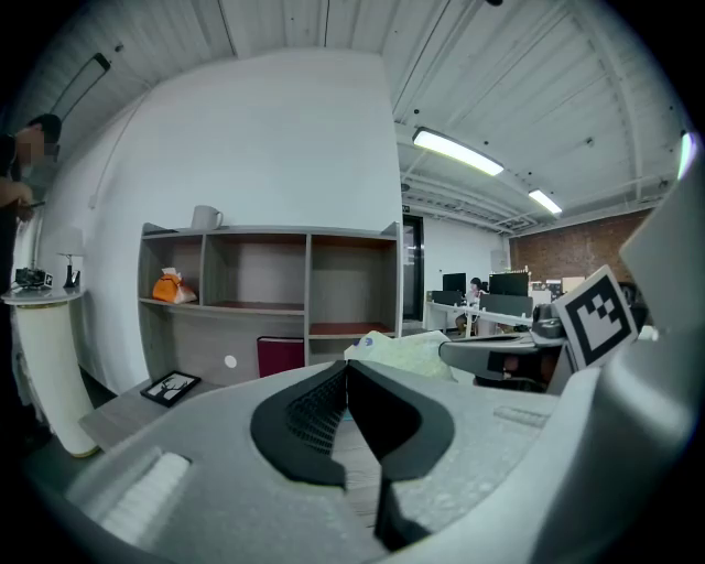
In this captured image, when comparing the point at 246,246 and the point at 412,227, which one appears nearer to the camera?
the point at 246,246

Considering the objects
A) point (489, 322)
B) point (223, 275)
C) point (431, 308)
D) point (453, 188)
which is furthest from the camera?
point (431, 308)

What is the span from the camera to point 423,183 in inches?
91.67

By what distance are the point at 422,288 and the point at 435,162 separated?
7.795 ft

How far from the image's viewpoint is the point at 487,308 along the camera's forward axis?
194.3 cm

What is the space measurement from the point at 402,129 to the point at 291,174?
5.714 ft

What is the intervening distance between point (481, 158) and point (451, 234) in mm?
2510

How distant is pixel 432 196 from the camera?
9.581ft

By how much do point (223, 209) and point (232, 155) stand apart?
247 millimetres

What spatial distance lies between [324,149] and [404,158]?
2009 millimetres

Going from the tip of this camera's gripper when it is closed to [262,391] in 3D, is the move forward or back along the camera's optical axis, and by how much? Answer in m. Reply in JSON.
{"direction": "back", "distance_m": 0.044}

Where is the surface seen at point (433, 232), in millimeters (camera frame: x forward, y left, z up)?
(3450, -1843, 1053)

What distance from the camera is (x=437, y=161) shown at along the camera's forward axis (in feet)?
6.28

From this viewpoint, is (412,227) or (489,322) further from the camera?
(412,227)

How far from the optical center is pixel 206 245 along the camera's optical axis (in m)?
0.38

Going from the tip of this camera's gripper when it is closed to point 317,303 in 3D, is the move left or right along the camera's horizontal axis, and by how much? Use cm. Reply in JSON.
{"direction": "left", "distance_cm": 12.1}

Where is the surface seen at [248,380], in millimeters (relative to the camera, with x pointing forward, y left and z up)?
(500, 380, -373)

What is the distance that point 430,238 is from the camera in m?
3.44

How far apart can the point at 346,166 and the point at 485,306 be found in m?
2.53

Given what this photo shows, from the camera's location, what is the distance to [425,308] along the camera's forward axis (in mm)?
3371

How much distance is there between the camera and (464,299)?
8.154 ft

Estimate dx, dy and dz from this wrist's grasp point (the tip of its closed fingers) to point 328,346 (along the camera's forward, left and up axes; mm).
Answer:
(440, 87, -179)

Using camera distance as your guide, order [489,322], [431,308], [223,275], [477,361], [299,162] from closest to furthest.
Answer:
1. [477,361]
2. [223,275]
3. [299,162]
4. [489,322]
5. [431,308]

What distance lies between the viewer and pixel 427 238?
11.241ft

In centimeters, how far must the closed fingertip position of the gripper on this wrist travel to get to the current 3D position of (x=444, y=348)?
11.3

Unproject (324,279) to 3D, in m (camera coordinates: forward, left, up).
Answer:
(0.554, 0.091, 0.001)

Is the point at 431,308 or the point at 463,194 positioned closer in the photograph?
the point at 463,194
